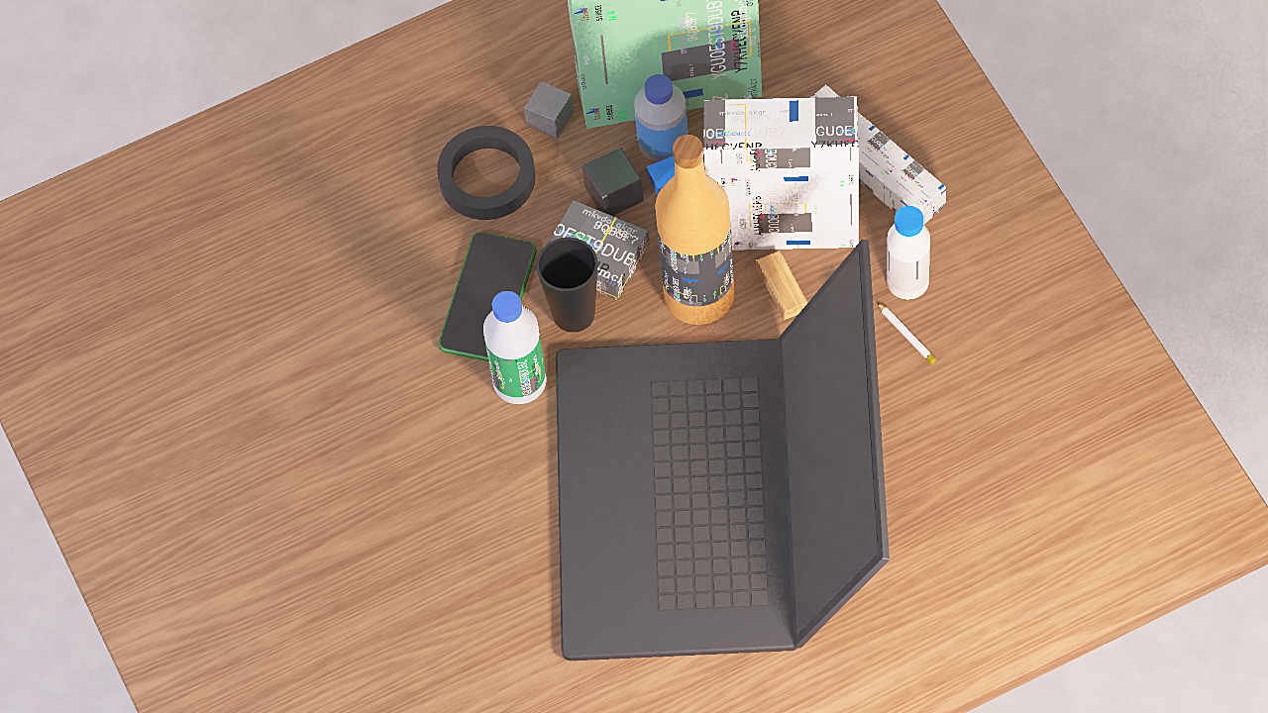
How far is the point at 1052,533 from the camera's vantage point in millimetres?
3930

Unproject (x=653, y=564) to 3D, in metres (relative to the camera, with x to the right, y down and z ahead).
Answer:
(0.020, 0.214, 3.924)

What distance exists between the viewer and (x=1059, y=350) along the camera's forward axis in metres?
4.03

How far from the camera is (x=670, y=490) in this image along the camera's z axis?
12.998ft

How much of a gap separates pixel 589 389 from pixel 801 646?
37.1 centimetres

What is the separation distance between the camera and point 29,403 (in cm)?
406.6

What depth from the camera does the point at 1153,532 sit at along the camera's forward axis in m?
3.92

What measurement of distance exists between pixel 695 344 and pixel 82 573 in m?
0.69

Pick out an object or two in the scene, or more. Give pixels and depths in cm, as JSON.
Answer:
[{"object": "laptop", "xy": [721, 484], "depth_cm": 396.2}]

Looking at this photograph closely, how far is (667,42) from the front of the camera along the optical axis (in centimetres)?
406.8

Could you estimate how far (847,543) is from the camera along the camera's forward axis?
378.0 cm

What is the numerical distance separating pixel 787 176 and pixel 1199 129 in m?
1.42

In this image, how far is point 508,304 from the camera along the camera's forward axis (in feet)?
12.79

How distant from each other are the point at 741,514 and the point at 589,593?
0.586 feet

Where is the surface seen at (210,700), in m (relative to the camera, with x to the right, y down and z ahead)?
(-0.432, 0.351, 3.891)
